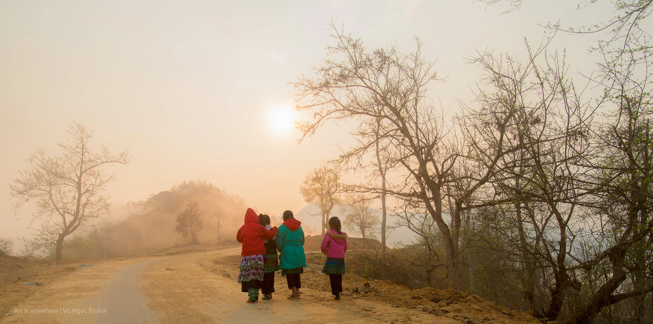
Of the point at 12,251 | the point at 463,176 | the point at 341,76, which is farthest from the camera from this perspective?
the point at 12,251

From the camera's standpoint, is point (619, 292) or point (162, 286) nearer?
point (619, 292)

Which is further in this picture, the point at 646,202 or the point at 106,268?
the point at 106,268

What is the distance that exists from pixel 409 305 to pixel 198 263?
13390 millimetres

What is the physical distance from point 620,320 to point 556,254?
1720 millimetres

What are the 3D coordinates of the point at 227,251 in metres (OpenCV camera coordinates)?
(-9.44, 8.56, 28.92)

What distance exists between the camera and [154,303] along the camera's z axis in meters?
6.12

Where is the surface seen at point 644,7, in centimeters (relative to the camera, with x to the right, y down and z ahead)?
(528, -257, 502)

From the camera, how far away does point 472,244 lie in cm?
998

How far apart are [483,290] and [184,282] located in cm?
1217

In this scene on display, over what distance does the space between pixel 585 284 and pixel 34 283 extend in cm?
1485

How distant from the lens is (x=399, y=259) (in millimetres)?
22641

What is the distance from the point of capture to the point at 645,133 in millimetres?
5879

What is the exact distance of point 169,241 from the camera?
57812mm

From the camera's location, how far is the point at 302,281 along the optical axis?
971 cm

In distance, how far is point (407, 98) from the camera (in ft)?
31.3

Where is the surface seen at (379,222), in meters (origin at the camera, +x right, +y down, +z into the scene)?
(9.62, 10.94, 54.44)

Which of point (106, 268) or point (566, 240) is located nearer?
point (566, 240)

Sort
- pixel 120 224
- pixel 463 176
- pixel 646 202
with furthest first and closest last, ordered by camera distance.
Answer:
pixel 120 224 > pixel 463 176 > pixel 646 202

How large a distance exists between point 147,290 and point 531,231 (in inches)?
382

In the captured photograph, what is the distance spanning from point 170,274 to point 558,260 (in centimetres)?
1192

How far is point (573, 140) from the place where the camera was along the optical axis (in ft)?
20.7

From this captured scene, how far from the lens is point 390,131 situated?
9.45 meters
